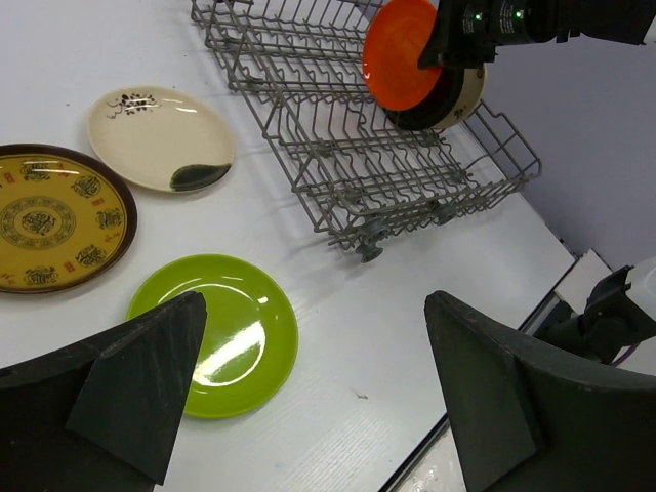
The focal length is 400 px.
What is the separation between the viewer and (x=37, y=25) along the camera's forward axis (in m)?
0.44

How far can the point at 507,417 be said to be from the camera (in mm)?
83

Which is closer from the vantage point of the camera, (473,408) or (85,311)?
(473,408)

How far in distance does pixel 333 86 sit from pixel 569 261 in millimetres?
507

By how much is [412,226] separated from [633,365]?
42.3cm

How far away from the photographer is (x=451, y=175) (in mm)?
663

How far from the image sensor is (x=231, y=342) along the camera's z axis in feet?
1.18

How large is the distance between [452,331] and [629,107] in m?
0.72

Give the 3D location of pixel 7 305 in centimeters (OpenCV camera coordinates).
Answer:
(-24.6, 4.1, 30.2)

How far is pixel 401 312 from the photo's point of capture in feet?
1.55

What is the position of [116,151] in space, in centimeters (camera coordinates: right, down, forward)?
(-21.9, -10.2, 40.5)

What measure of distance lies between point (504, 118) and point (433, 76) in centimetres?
28.4

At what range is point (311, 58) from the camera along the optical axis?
65.3 cm

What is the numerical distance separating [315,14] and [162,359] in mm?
779

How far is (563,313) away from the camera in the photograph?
2.007ft

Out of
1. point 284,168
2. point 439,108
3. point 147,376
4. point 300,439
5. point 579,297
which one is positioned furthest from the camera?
point 579,297

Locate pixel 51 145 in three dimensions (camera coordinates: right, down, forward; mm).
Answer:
(-268, -103, 381)

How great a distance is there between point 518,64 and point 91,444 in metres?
0.84

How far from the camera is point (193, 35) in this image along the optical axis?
55.4 centimetres

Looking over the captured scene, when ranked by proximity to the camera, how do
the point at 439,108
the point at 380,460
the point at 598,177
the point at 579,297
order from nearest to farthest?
the point at 380,460
the point at 439,108
the point at 579,297
the point at 598,177

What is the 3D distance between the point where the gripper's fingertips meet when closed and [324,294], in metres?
0.29

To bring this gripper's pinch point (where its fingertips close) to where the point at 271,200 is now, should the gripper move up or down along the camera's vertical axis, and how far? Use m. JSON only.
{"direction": "up", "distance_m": 0.076}

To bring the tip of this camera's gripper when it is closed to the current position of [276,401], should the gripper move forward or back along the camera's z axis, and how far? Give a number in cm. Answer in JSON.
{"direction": "forward", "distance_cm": 20.8}

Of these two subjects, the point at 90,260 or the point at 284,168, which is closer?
the point at 90,260

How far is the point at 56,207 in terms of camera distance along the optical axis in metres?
0.35

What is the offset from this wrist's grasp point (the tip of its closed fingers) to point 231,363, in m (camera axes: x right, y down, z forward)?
(-0.082, 0.082, 0.202)
